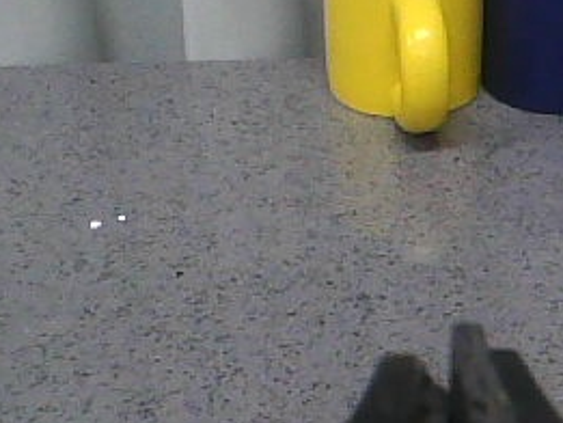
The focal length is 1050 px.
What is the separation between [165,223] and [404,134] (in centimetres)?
13.8

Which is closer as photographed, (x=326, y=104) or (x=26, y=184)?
(x=26, y=184)

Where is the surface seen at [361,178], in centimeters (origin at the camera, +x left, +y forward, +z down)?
(-3.9, 51.9, -1.6)

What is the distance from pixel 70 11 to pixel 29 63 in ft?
0.136

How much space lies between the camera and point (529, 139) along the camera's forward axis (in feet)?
1.776

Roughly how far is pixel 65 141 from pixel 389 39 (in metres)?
0.177

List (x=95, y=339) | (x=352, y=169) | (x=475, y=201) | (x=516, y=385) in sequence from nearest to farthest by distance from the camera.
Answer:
(x=516, y=385), (x=95, y=339), (x=475, y=201), (x=352, y=169)

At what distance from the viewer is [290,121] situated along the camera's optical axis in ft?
1.896

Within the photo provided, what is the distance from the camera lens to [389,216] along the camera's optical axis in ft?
1.592

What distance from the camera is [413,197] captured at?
49.9 centimetres

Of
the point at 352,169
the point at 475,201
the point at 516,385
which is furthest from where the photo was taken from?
the point at 352,169

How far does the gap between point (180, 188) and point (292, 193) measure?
0.054 metres

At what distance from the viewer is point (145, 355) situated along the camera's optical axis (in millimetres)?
415

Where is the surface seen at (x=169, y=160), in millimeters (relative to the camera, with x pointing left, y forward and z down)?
(56, 549, -26)

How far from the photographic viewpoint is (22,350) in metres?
0.423

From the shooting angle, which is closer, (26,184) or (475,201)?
(475,201)

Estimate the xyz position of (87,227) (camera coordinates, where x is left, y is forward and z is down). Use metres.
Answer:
(0.086, 0.497, 0.007)

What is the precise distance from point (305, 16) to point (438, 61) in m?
0.165

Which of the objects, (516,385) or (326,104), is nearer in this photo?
(516,385)

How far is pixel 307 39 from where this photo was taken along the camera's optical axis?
2.166 feet

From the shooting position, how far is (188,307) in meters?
0.438

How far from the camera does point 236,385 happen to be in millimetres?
394

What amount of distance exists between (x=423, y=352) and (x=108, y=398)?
0.115 metres
